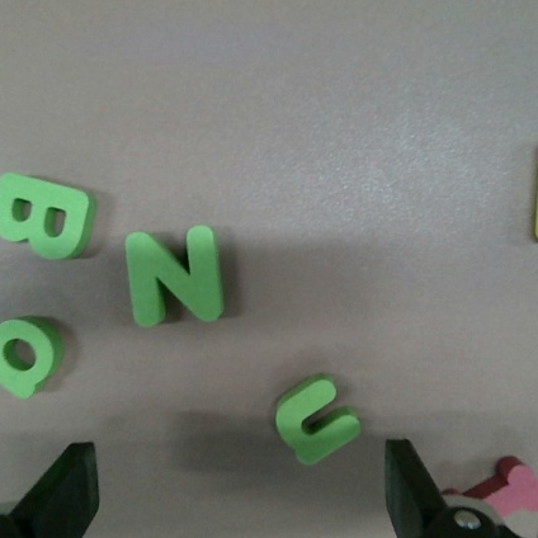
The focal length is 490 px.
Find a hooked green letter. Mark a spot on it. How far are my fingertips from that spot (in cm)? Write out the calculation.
Where the fingertips would meet: pixel (241, 449), depth ≈ 16.4 cm
Hooked green letter: pixel (293, 423), depth ≈ 16.3 cm
Ahead = object depth − fingertip depth = 16.3 − 16.4 = -0.1 cm
Right of the fingertips ≈ 1.7 cm
Down from the fingertips ≈ -0.9 cm
Total distance = √(ahead² + right² + down²) = √((-0.1)² + 1.7² + (-0.9)²) = 1.9 cm
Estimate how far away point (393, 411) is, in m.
0.168
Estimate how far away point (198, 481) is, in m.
0.174
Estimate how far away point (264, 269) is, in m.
0.166
